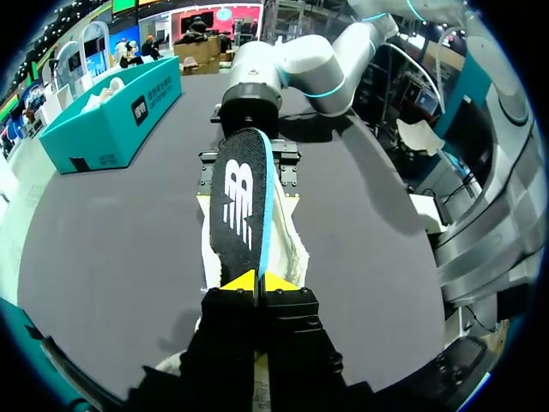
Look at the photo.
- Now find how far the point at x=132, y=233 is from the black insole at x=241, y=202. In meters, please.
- Around 0.197 m.
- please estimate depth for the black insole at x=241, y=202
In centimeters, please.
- It's 13.0 cm away.
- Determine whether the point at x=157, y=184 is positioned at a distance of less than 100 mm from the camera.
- no
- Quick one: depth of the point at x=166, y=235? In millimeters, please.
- 216 mm, roughly.
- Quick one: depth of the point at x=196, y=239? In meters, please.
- About 0.220 m from the camera.
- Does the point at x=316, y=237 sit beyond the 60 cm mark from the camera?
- no
